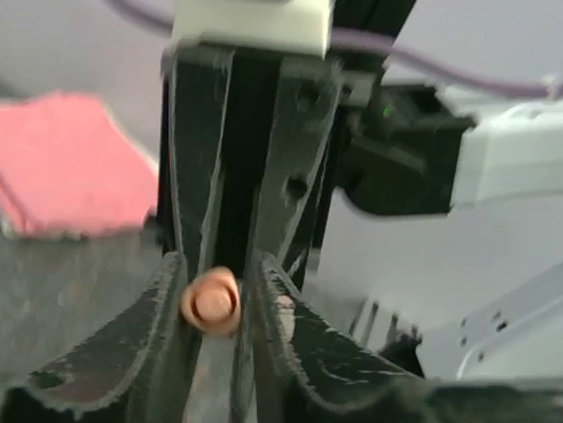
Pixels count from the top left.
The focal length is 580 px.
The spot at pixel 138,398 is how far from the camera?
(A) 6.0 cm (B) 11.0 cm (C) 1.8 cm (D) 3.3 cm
A
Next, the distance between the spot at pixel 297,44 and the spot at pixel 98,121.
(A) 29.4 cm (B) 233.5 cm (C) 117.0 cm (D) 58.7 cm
D
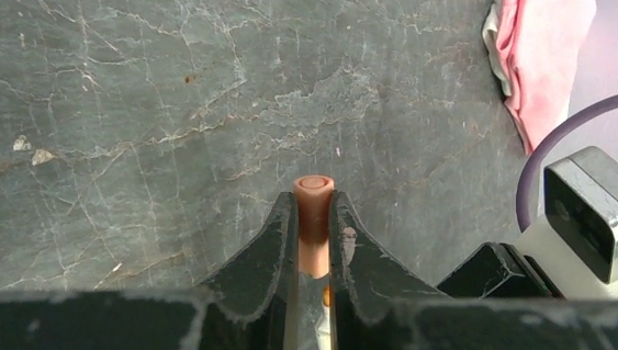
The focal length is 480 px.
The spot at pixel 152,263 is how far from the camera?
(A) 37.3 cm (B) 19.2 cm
B
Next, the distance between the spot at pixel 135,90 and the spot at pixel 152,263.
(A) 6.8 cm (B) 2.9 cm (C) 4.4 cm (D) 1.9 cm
A
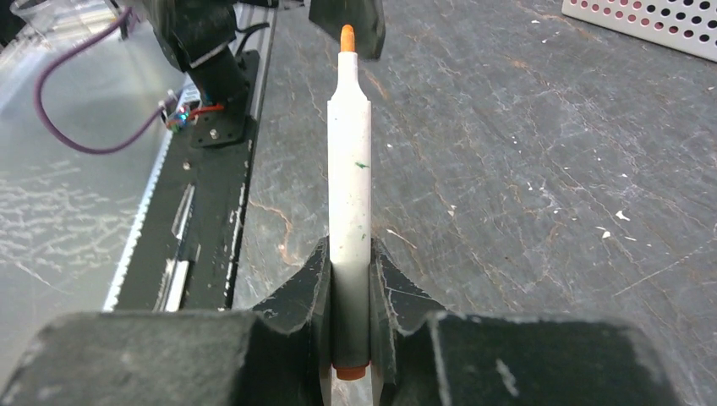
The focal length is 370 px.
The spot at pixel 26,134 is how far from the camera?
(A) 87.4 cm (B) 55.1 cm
B
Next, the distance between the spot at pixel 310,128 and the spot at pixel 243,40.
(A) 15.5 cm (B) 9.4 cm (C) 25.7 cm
C
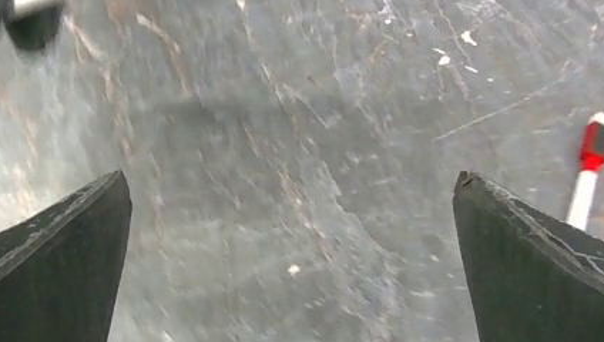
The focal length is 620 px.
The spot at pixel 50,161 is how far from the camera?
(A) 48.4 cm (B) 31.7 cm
B
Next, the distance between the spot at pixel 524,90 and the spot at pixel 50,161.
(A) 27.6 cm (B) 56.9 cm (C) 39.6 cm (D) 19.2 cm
A
